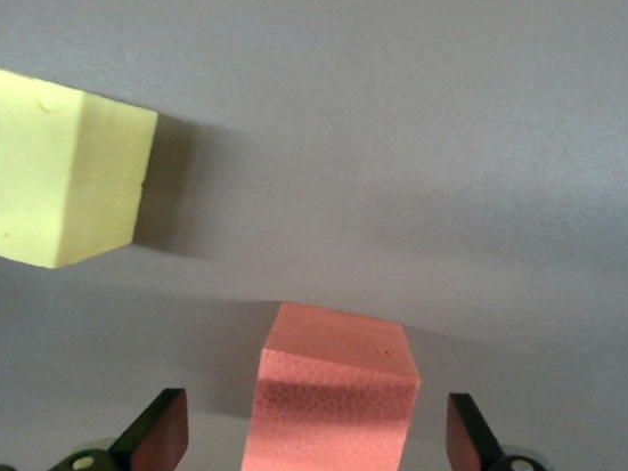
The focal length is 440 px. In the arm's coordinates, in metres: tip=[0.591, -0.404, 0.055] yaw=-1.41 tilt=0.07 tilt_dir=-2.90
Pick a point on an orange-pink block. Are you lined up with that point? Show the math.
Orange-pink block: pixel (329, 415)
Spot straight below the gripper: (317, 416)
Gap right in the picture ≈ 0.005 m
Gap up in the picture ≈ 0.001 m
Picture right, in the arm's axes = (cos(yaw), sin(yaw)) = (cos(-1.41), sin(-1.41)) = (0.160, -0.987)
Picture up, in the arm's axes = (-sin(yaw), cos(yaw)) = (0.987, 0.160)
Move = gap right · picture right + gap up · picture up = 0.005 · (0.160, -0.987) + 0.001 · (0.987, 0.160) = (0.002, -0.005) m
Target = tip + move = (0.591, -0.404) + (0.002, -0.005) = (0.593, -0.409) m
Distance to move = √(0.002² + (-0.005)²) = 0.005 m
Lined up (within 0.02 m)? 0.005 < 0.02, so yes
